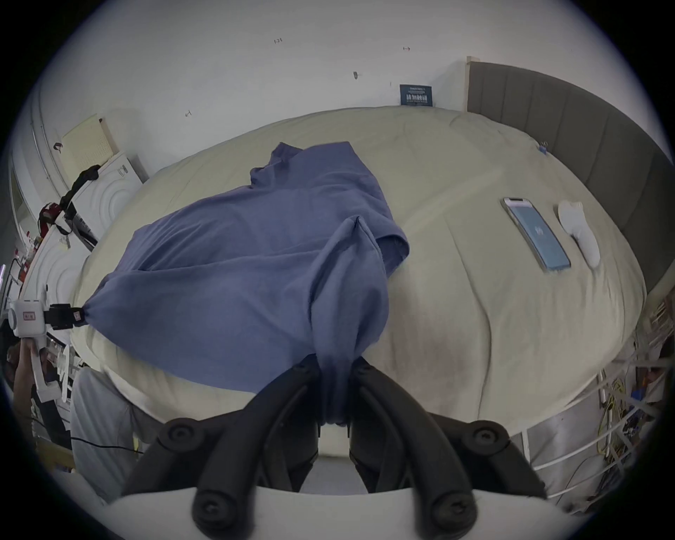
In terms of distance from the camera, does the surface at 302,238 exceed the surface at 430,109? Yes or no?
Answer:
no
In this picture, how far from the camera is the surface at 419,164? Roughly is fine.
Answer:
31 cm
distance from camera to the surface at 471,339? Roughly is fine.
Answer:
14 cm
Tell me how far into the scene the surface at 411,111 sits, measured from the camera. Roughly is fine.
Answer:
59 cm
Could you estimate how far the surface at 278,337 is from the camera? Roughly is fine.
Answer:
16 cm
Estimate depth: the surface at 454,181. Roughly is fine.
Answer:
26 cm
